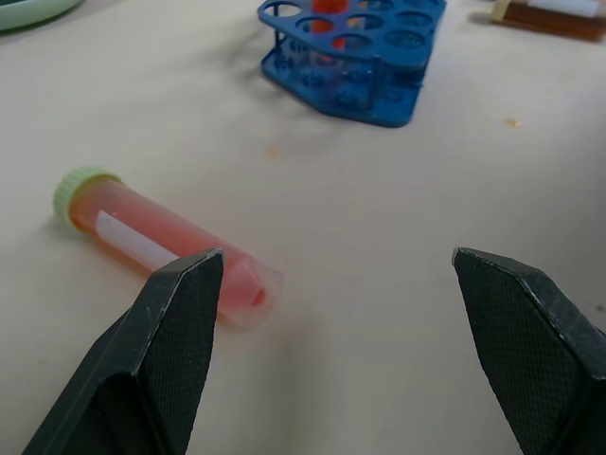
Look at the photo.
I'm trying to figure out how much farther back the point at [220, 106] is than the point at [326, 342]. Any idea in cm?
11.9 centimeters
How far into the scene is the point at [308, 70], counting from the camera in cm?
29.1 centimeters
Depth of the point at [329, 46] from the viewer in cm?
24.0 centimeters
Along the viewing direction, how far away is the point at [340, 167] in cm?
22.6 centimeters
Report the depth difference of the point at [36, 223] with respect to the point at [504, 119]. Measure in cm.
-7.4 centimeters
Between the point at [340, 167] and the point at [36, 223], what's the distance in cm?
16.7 centimeters
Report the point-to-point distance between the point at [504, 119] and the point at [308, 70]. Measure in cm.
14.9 centimeters
